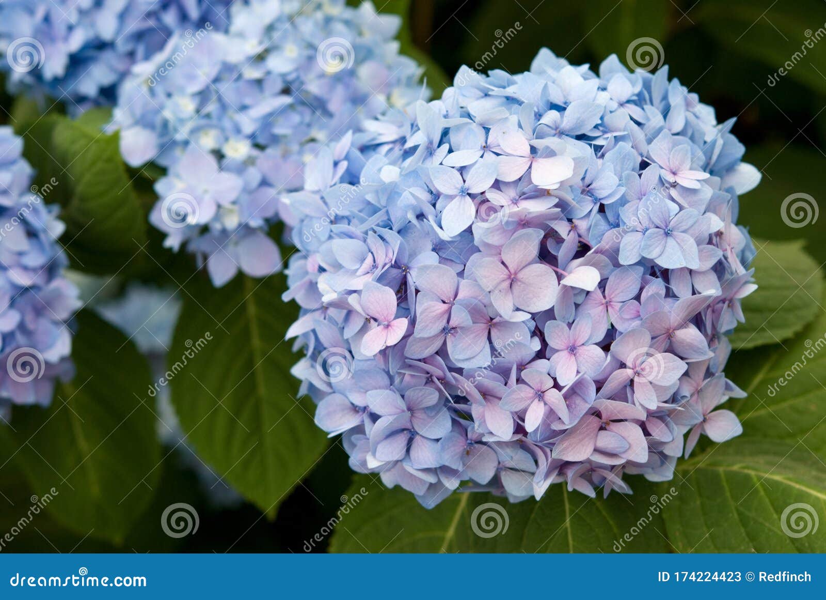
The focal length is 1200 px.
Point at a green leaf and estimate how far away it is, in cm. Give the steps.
Pixel: (494, 513)
Endpoints: (338, 523), (663, 523)
Span in the image = 663 - 338 = 325 px
Real span ≈ 13.6 cm
Distance = focal length · real span / span in the image = 1200 · 13.6 / 325 = 50.2 cm
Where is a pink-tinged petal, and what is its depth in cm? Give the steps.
Pixel: (577, 441)
Endpoints: (560, 459), (598, 419)
Span in the image = √((598 - 560)² + (459 - 419)²) = 55 px
Real span ≈ 1.9 cm
Distance = focal length · real span / span in the image = 1200 · 1.9 / 55 = 41.5 cm
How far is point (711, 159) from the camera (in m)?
0.461
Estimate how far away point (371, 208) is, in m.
0.451
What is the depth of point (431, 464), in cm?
42.3
